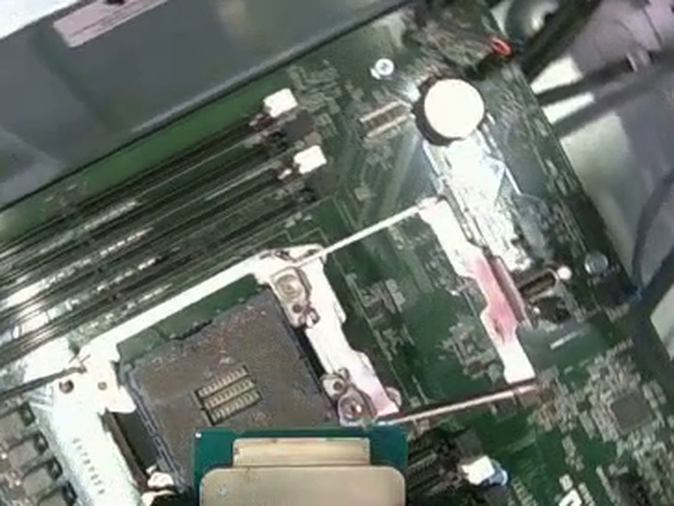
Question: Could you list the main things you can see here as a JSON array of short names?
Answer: ["motherboard", "processor", "CPU socket", "metal socket frame", "memory slots", "coin cell battery", "cables"]

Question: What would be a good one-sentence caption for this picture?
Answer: A processor is held near an open CPU socket on a green motherboard.

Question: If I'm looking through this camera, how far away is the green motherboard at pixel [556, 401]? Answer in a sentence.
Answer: The distance from the camera to the green motherboard at pixel [556, 401] is 26.6 cm.

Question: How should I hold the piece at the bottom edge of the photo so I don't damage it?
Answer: By its edges, without touching the underside contacts.

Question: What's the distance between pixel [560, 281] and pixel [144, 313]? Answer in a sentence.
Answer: Pixel [560, 281] and pixel [144, 313] are 14.5 cm apart.

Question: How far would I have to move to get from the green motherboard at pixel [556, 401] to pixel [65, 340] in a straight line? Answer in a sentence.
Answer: The vector from the green motherboard at pixel [556, 401] to pixel [65, 340] has a length of 17.2 cm.

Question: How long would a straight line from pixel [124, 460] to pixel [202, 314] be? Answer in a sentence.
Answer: The 3D distance between pixel [124, 460] and pixel [202, 314] comes to 5.6 cm.

